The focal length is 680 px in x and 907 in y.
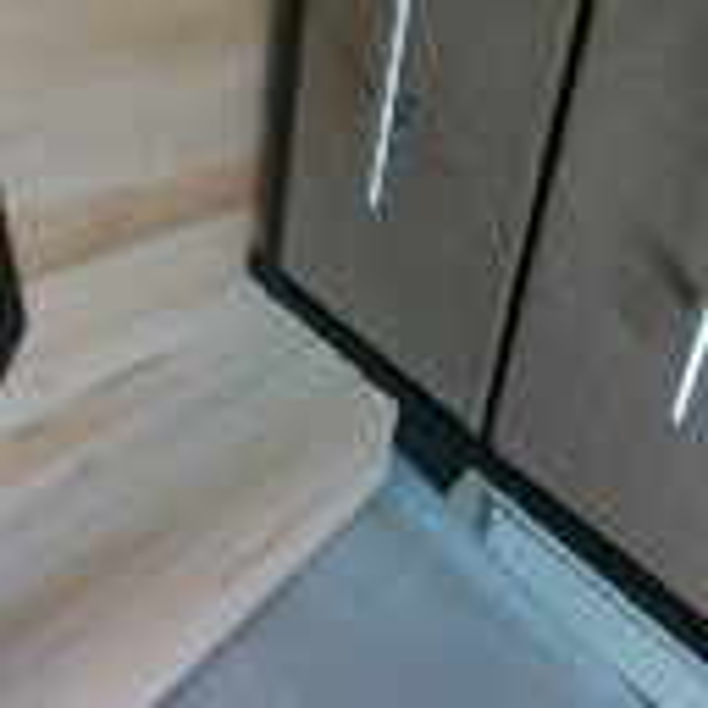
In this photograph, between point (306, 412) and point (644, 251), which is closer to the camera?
point (644, 251)

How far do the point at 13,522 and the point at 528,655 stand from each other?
0.662m

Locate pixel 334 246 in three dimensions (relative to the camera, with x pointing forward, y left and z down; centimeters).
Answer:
(53.7, 1.6, -6.3)

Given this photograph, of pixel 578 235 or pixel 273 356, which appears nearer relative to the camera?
pixel 578 235

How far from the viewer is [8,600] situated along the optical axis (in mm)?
496

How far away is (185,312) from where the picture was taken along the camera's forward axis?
548 mm

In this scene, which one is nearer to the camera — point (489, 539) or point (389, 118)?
point (389, 118)

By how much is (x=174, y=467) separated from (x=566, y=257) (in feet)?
1.159

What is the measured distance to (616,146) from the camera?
403 millimetres

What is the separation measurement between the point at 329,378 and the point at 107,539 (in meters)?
0.278

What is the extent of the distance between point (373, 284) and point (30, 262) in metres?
0.236

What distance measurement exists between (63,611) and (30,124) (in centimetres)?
29.1

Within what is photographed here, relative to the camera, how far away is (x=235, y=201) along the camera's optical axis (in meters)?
0.555

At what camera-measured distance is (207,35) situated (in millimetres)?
483

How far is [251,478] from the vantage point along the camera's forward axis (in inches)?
27.31

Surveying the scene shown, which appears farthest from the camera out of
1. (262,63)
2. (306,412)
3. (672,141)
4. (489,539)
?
(489,539)

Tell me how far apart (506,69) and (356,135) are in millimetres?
120

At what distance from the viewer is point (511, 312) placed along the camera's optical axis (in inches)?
18.06

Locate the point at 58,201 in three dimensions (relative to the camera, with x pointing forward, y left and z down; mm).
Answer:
(432, 186, -71)

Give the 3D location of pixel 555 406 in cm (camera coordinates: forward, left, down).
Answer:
(45.0, -13.2, 2.7)

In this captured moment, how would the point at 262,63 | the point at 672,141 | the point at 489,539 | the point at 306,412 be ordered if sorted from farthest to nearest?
the point at 489,539, the point at 306,412, the point at 262,63, the point at 672,141

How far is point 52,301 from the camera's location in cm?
45.1

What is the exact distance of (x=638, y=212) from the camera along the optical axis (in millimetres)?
400
